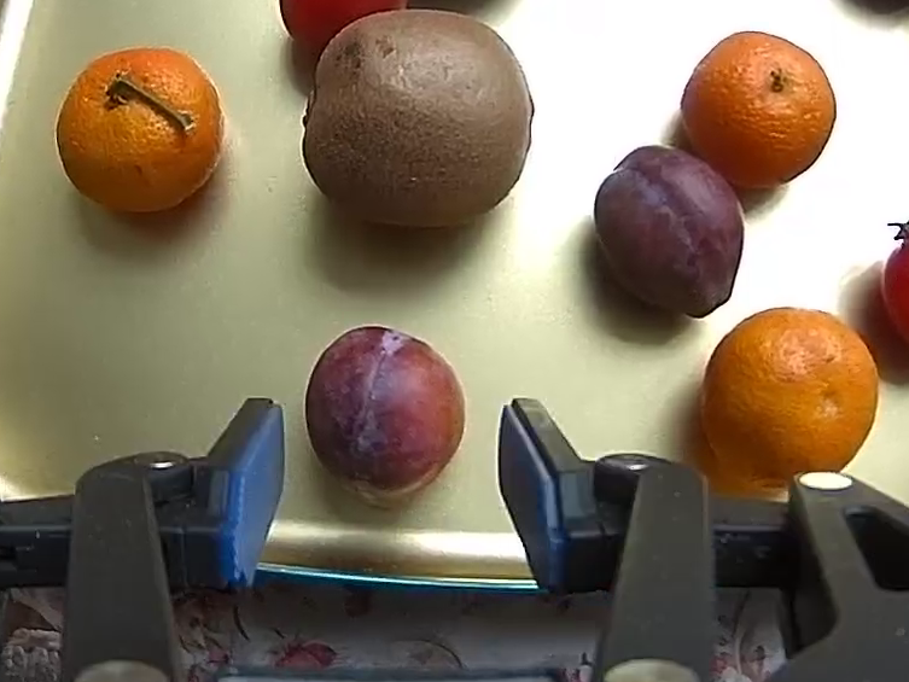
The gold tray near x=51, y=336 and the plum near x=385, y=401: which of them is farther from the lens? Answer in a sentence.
As for the gold tray near x=51, y=336 and the plum near x=385, y=401, the farther away is the gold tray.
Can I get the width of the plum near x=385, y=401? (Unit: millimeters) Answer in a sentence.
The plum near x=385, y=401 is approximately 38 millimeters in width.
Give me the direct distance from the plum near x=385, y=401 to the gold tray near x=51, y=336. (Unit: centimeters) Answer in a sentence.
The 3D distance between the plum near x=385, y=401 and the gold tray near x=51, y=336 comes to 9.9 centimeters.
